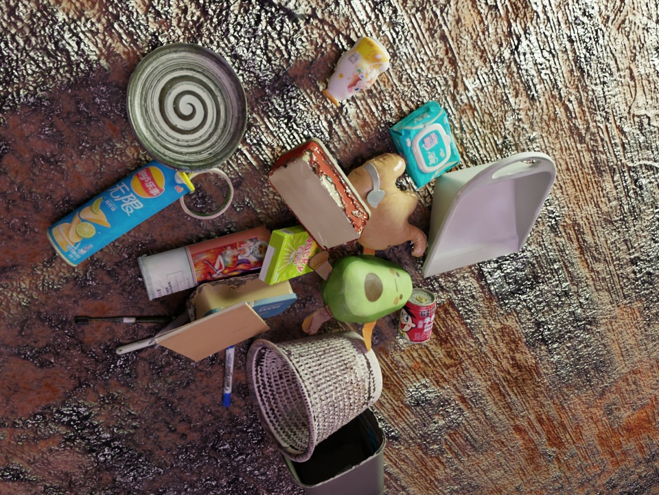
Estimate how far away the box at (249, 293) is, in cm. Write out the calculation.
Edge pixels: (186, 302), (297, 298)
True size ≈ 18.5 cm
Size in pixels = √((297 − 186)² + (302 − 298)²) = 111 px
Focal length ≈ 630 px
Depth = focal length × true size ÷ size in pixels = 630 × 18.5 ÷ 111 = 105.0 cm
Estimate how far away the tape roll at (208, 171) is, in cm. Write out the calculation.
Edge pixels: (179, 198), (232, 198)
True size ≈ 8.4 cm
Size in pixels = 232 − 179 = 53 px
Depth = focal length × true size ÷ size in pixels = 630 × 8.4 ÷ 53 = 99.8 cm
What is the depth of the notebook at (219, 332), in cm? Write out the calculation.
Edge pixels: (156, 341), (269, 327)
True size ≈ 19.0 cm
Size in pixels = √((269 − 156)² + (341 − 327)²) = 114 px
Depth = focal length × true size ÷ size in pixels = 630 × 19.0 ÷ 114 = 105.0 cm
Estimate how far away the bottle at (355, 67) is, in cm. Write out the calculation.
Edge pixels: (328, 98), (381, 44)
True size ≈ 11.5 cm
Size in pixels = √((381 − 328)² + (98 − 44)²) = 76 px
Depth = focal length × true size ÷ size in pixels = 630 × 11.5 ÷ 76 = 95.3 cm
